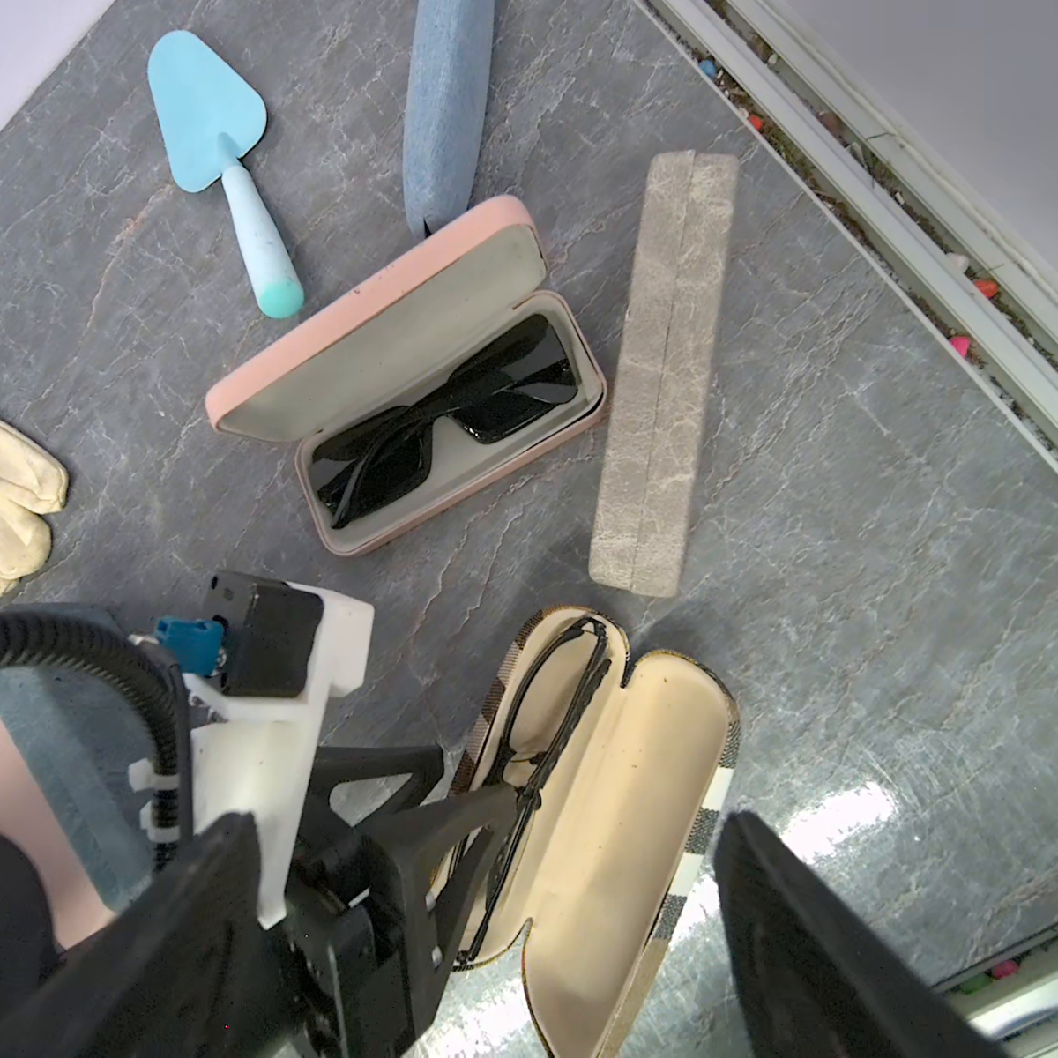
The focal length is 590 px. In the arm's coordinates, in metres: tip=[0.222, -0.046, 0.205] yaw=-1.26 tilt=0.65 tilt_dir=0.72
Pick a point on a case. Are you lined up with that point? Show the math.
Case: pixel (414, 321)
Spot straight below the gripper: (596, 694)
Error right in the picture ≈ -0.072 m
Error up in the picture ≈ 0.151 m
Picture right, in the arm's axes = (cos(yaw), sin(yaw)) = (cos(-1.26), sin(-1.26)) = (0.306, -0.952)
Picture up, in the arm's axes = (-sin(yaw), cos(yaw)) = (0.952, 0.306)
Move = error right × picture right + error up × picture up = -0.072 × (0.306, -0.952) + 0.151 × (0.952, 0.306) = (0.122, 0.115) m
New position = tip + move = (0.222, -0.046) + (0.122, 0.115) = (0.344, 0.069) m
Length of the move = √(0.122² + 0.115²) = 0.168 m
Lined up (within 0.02 m)? 0.168 ≥ 0.02, so no
